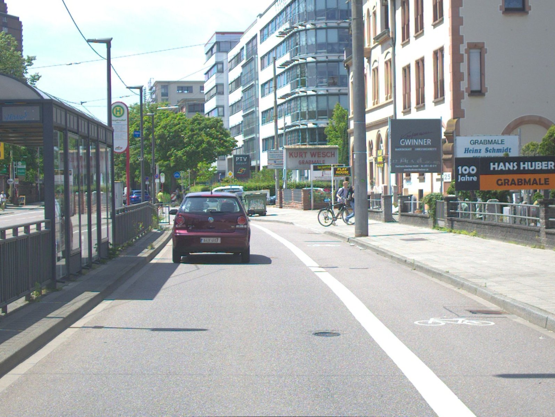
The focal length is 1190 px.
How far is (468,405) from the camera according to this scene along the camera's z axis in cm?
869

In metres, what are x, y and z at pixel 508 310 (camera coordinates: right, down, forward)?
(3.01, 1.32, 15.50)

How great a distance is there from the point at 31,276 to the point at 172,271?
826 cm

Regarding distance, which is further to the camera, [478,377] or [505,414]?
[478,377]

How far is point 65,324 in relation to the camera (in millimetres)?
12898

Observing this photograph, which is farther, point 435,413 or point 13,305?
point 13,305

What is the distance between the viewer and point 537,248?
2623cm

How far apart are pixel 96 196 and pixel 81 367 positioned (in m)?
10.2

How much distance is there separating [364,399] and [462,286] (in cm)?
1042

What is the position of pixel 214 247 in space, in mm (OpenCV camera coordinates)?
(-1248, 762, 23511)

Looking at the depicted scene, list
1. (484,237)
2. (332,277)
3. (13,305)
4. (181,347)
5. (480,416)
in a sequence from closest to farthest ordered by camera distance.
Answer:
(480,416), (181,347), (13,305), (332,277), (484,237)

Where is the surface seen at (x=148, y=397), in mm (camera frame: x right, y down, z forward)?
(-974, 1412, 8983)

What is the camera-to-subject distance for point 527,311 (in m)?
14.5

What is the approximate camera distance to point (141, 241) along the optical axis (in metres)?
28.7

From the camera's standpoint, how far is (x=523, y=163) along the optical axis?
35841mm

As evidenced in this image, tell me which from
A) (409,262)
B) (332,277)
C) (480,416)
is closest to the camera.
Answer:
(480,416)

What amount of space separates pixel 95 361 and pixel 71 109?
22.8 ft

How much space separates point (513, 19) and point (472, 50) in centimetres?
213

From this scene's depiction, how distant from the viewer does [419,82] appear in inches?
2281

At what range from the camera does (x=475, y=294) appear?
57.8 feet

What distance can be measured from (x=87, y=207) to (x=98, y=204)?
56.0 inches

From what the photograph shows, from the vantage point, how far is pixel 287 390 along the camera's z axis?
30.2 ft

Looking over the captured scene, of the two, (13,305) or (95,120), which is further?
(95,120)
